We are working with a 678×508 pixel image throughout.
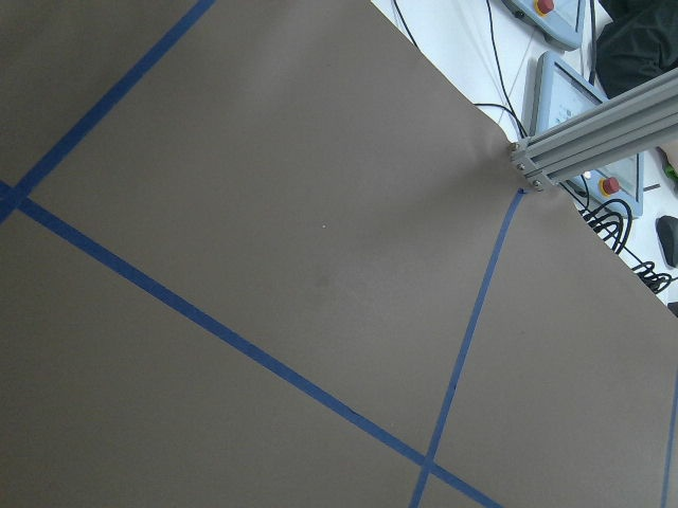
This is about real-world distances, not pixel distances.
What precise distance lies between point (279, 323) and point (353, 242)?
0.356 ft

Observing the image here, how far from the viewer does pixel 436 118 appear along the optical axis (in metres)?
0.561

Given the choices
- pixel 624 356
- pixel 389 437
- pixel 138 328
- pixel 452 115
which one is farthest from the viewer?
pixel 624 356

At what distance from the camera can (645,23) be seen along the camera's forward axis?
3.135 feet

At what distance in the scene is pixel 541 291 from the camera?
595mm

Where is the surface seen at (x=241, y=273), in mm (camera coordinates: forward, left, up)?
(400, 80, -14)

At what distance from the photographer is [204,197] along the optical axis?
1.303ft

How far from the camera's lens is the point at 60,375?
0.320 metres

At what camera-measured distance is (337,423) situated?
417 mm

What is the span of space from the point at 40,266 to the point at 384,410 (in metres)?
0.298

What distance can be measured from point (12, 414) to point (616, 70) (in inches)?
43.51

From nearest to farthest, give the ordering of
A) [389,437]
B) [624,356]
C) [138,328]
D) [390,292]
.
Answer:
[138,328] < [389,437] < [390,292] < [624,356]

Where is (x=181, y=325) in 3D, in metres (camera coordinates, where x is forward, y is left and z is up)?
(0.367, 0.117, -0.052)

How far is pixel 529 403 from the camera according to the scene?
543 millimetres

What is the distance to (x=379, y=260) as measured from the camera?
0.476 m

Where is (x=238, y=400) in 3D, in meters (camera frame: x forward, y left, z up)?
(0.377, 0.077, -0.111)

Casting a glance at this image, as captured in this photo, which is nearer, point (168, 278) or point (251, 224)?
point (168, 278)

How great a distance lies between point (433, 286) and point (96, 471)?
33.5 cm

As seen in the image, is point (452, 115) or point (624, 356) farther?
point (624, 356)

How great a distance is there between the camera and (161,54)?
0.403 metres

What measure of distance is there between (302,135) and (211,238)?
13.7 centimetres

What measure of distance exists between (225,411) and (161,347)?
0.222ft

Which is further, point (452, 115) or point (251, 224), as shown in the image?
point (452, 115)
